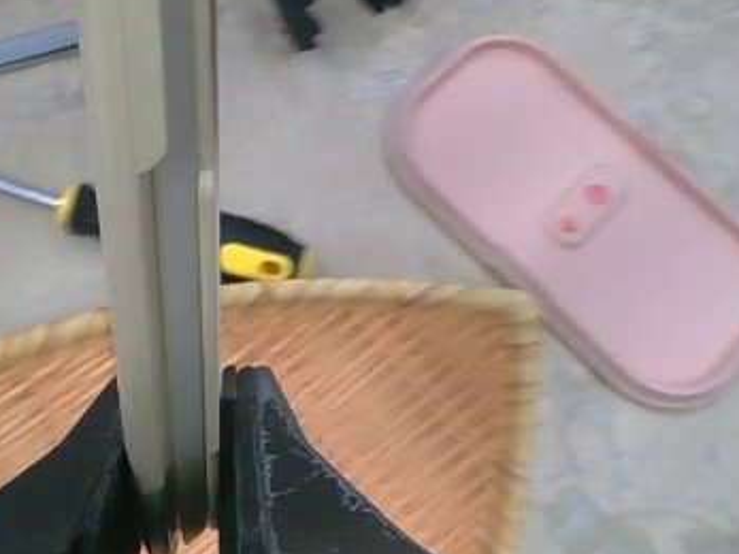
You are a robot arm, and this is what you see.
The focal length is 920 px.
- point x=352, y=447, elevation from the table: 0.019 metres
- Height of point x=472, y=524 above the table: 0.034 metres
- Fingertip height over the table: 0.214 metres
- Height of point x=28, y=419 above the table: 0.023 metres
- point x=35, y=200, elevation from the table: 0.000 metres
